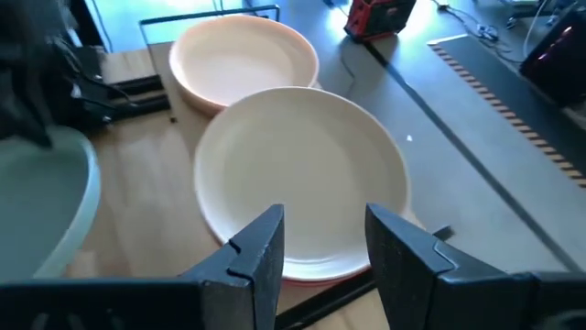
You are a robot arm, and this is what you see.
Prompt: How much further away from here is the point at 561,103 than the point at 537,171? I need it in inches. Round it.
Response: 16 in

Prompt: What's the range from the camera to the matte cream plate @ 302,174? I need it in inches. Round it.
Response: 12 in

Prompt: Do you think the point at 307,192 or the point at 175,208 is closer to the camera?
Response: the point at 307,192

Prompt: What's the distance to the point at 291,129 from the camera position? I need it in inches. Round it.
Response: 12 in

